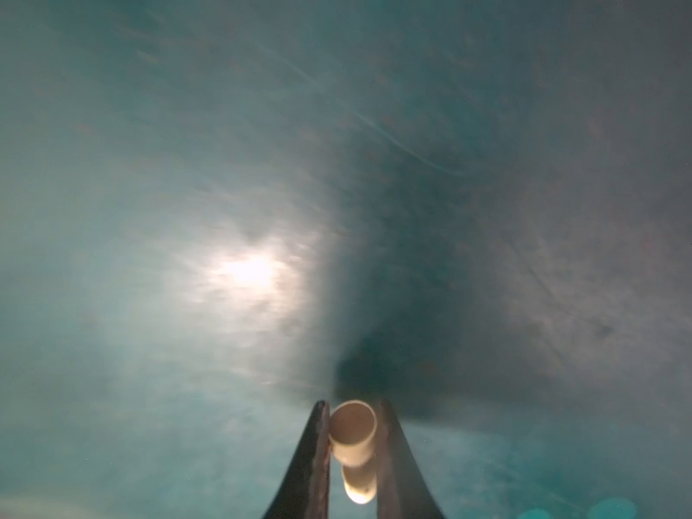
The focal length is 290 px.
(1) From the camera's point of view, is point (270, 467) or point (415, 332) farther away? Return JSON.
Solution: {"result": "point (270, 467)"}
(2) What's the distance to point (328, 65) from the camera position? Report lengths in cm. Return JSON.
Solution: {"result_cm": 7.5}
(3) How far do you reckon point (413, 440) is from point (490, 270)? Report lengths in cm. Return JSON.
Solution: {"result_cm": 6.7}
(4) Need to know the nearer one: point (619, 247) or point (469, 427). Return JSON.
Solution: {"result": "point (619, 247)"}
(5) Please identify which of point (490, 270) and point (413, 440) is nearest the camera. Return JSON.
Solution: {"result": "point (490, 270)"}
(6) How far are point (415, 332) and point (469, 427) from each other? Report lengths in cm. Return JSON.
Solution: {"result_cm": 4.2}
